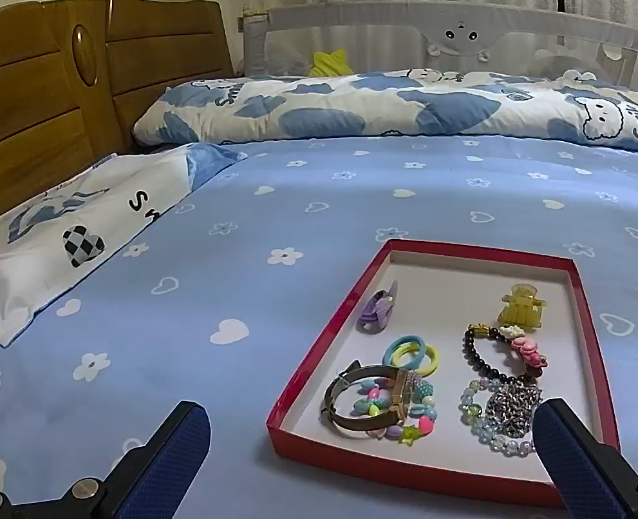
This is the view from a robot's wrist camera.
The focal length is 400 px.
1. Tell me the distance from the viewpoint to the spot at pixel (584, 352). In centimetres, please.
Approximately 26.4 centimetres.
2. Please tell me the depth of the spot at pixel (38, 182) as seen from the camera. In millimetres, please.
Roughly 780 millimetres.
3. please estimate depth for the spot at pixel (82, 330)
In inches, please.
Depth: 15.0 inches.
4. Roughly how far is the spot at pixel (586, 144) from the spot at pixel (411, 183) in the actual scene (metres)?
The distance is about 0.668 metres.
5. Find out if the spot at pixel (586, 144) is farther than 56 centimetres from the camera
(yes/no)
yes
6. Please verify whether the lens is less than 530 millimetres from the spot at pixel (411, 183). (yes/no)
no
